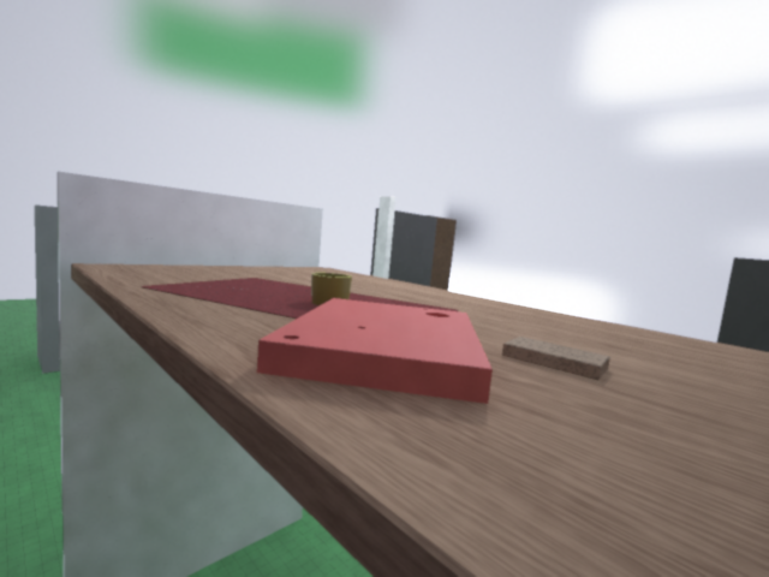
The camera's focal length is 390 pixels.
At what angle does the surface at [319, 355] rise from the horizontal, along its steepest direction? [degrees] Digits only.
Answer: 90
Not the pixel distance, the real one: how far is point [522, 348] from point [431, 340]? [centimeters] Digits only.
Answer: 10
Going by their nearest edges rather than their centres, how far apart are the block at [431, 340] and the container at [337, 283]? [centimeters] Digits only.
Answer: 6
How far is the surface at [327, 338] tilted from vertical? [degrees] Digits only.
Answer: 90
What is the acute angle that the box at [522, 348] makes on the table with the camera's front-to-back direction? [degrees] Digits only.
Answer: 52
